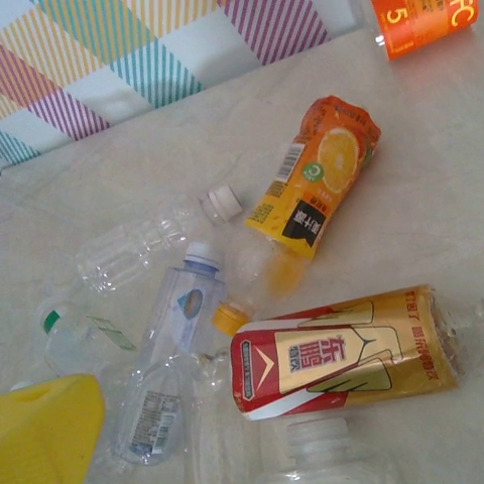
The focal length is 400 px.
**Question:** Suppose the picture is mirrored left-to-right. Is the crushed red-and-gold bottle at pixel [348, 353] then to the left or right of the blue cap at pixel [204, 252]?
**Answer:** left

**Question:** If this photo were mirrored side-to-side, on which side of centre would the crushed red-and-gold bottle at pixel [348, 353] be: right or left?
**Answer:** left

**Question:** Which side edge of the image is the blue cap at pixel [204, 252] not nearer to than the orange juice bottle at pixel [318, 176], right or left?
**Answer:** right

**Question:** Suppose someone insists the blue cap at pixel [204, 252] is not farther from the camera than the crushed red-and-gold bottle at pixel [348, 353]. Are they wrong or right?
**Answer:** wrong

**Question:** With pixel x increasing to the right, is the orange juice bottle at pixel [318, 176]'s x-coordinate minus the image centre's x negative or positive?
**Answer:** positive

